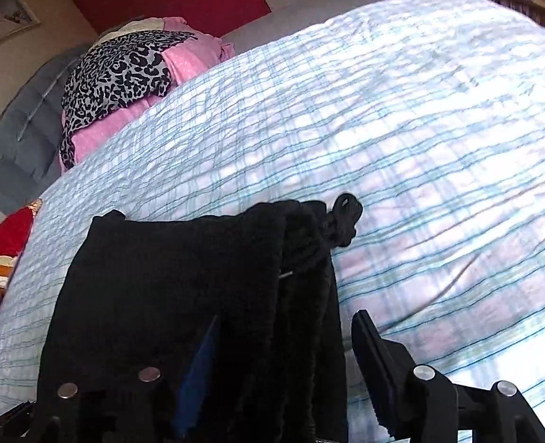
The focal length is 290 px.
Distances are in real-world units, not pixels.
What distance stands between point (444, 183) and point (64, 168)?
1415 millimetres

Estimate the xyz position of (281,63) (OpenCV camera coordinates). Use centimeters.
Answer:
(1.2, -28.2, 46.9)

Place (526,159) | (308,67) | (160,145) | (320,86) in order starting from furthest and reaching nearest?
1. (160,145)
2. (308,67)
3. (320,86)
4. (526,159)

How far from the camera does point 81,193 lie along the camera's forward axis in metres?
0.56

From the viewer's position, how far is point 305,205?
0.20 meters

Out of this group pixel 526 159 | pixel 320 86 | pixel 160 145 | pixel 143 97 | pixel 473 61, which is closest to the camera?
pixel 526 159

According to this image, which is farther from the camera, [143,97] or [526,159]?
[143,97]

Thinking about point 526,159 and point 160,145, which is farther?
point 160,145

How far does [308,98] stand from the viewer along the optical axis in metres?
0.36

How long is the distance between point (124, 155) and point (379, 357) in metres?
0.61

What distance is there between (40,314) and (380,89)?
1.932 feet

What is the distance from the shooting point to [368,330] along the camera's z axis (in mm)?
94

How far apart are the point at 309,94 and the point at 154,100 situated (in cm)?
76.3

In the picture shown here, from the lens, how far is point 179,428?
0.06 metres

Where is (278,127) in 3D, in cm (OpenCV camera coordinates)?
(0.7, -11.5, 34.5)

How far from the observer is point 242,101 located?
450mm

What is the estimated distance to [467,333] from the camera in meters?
0.12

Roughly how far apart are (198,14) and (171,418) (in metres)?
3.45

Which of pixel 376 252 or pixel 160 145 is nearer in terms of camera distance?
pixel 376 252

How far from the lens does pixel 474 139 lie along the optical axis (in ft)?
0.65

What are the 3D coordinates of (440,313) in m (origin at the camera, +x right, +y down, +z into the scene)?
(0.092, 0.049, 0.136)

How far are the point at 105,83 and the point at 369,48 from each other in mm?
911

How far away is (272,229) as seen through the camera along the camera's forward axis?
0.609ft
